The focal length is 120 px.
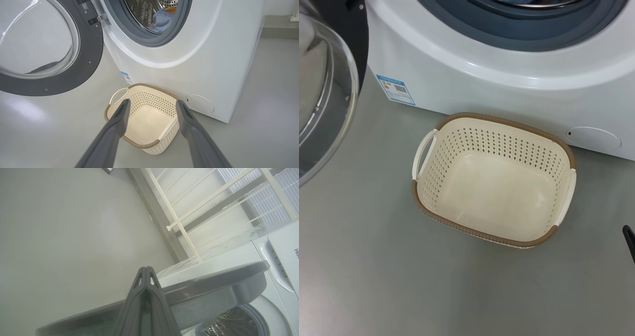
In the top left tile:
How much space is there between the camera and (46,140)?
599 millimetres

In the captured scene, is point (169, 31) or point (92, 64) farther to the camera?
point (92, 64)

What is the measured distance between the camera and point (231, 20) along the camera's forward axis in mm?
199

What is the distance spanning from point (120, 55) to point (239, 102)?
1.832ft

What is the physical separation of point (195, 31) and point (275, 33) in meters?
0.770

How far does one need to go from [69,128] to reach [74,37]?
50.3 centimetres

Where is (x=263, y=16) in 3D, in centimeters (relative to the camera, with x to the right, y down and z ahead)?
(18.0, -10.5, 16.8)

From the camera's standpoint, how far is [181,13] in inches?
10.39

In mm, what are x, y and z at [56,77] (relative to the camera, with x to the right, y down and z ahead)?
(-368, -24, 444)

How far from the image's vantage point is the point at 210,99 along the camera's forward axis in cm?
35.9

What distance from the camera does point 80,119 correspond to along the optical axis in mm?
653

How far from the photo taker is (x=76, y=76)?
48.6cm

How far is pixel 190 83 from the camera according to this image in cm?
37.0

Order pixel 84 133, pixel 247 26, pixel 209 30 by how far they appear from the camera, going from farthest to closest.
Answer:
1. pixel 84 133
2. pixel 209 30
3. pixel 247 26

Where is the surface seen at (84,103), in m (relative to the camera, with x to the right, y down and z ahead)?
(-0.433, 0.138, 0.760)

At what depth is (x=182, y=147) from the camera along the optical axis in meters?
0.389

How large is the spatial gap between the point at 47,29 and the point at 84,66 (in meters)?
0.173

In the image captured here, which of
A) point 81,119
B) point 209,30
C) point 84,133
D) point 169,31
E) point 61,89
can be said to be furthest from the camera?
point 81,119

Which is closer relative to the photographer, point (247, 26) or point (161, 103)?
point (247, 26)

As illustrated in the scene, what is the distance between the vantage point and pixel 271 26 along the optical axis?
0.642m

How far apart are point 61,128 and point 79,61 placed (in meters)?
0.451

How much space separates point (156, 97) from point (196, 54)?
0.270 meters

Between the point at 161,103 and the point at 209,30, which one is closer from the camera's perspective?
the point at 209,30
